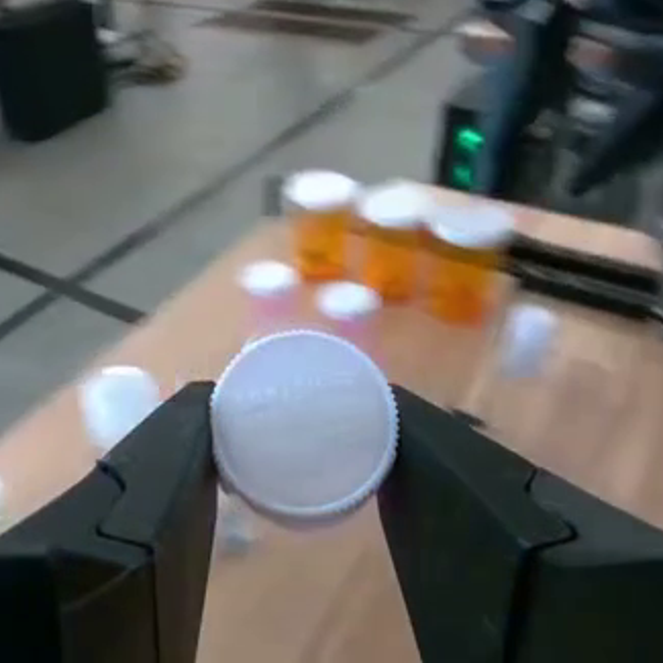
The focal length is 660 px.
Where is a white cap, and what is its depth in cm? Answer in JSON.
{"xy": [315, 190], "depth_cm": 44.0}
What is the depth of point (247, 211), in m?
2.68
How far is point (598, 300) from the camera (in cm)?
66.5
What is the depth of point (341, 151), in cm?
311.4
